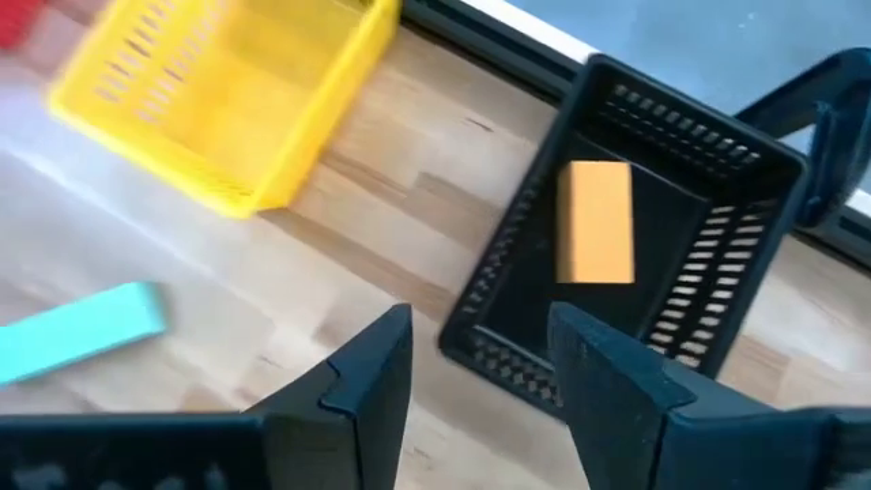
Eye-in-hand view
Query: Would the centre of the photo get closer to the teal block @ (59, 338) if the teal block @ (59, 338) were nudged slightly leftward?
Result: no
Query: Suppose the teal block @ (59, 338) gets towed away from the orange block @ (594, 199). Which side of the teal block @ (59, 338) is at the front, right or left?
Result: left
